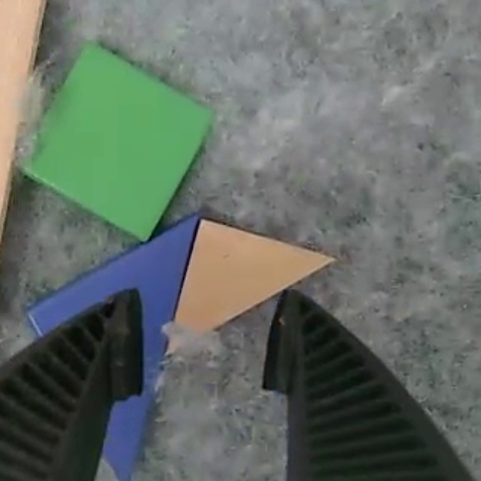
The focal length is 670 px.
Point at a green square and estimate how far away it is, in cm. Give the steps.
Location: (120, 137)
Edge pixels: (52, 105), (182, 177)
Apparent size = √((182 - 52)² + (177 - 105)²) = 149 px
Actual size ≈ 3.6 cm
Distance from the camera = focal length · actual size / apparent size = 670 · 3.6 / 149 = 16.2 cm
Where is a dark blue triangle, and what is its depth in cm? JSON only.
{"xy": [153, 265], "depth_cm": 16.2}
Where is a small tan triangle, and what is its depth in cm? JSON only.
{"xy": [240, 268], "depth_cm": 16.6}
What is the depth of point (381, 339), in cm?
17.8
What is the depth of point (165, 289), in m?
0.163
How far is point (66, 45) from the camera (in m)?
0.166
